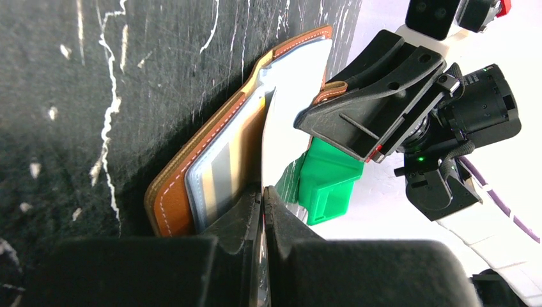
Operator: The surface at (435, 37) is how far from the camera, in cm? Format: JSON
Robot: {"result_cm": 22.9}
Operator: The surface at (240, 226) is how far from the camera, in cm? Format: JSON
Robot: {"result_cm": 8.7}
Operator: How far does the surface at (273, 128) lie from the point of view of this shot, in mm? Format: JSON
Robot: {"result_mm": 159}
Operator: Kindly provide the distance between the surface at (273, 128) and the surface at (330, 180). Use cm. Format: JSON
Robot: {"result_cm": 22.7}
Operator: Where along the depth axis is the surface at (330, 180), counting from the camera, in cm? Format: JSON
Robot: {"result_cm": 36.5}
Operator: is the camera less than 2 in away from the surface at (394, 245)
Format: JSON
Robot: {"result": true}
